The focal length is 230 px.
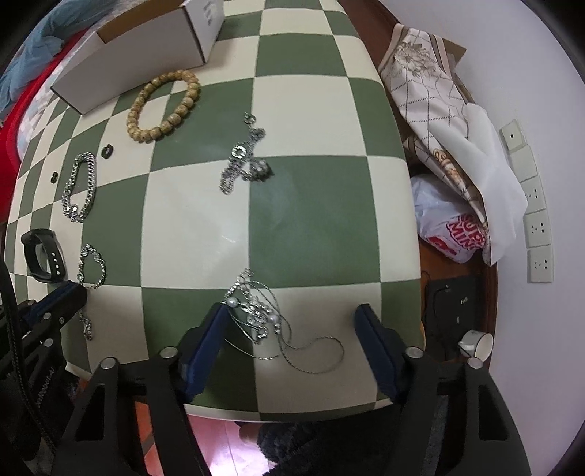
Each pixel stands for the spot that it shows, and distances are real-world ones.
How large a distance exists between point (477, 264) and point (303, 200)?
29.72 inches

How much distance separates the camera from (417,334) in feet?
0.401

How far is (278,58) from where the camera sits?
145 millimetres

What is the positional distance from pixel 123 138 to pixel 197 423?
0.751 m

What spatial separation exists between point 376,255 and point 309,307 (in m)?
0.049

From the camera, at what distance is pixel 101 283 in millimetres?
125

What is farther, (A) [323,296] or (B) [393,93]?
(B) [393,93]

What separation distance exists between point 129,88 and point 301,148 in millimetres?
203

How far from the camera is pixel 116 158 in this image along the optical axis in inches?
5.34

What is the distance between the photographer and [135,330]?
12.2cm

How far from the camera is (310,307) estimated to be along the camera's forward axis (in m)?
0.124

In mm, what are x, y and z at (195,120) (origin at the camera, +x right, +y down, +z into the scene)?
(-72, -96, 138)

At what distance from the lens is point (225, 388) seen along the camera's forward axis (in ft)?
0.387

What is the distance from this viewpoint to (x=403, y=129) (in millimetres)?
477

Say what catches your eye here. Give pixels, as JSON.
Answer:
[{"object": "tangled pearl necklace", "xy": [255, 311]}]

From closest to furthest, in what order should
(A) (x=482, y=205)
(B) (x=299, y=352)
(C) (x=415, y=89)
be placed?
(B) (x=299, y=352)
(A) (x=482, y=205)
(C) (x=415, y=89)

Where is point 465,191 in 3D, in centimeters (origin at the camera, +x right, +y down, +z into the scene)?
(36.5, -11.9, 35.4)
